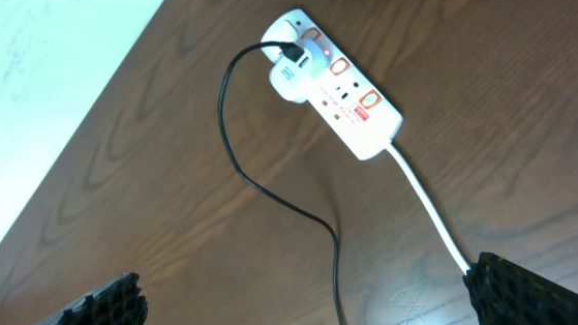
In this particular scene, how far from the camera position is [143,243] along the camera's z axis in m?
0.567

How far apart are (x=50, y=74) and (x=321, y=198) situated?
477 millimetres

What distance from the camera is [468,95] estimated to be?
0.344 meters

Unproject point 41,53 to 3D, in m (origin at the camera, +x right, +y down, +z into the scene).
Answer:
(-0.371, -0.164, 0.507)

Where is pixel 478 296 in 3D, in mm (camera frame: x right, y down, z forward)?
(46, 33, 80)

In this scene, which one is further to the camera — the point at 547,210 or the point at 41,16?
the point at 41,16

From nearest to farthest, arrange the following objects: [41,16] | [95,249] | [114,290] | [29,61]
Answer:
[114,290] < [41,16] < [29,61] < [95,249]

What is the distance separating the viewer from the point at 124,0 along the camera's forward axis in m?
0.517

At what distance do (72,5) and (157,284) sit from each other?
43.9 cm

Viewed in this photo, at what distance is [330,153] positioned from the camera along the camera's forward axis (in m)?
0.414

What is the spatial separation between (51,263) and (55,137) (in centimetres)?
26.9

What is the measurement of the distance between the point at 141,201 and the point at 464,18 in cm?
53.2

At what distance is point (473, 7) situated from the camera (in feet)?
1.124

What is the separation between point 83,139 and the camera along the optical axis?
2.107 feet

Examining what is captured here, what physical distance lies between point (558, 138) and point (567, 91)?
43mm

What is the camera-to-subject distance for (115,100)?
59.9cm

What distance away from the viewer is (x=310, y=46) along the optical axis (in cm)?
36.5

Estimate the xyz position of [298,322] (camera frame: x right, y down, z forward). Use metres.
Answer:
(0.012, 0.210, 0.434)

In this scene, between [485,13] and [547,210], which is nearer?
[547,210]

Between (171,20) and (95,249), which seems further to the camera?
(95,249)

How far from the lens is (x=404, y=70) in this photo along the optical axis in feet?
1.227

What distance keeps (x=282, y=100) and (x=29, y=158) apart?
542 mm

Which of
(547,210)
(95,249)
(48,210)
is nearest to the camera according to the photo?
(547,210)
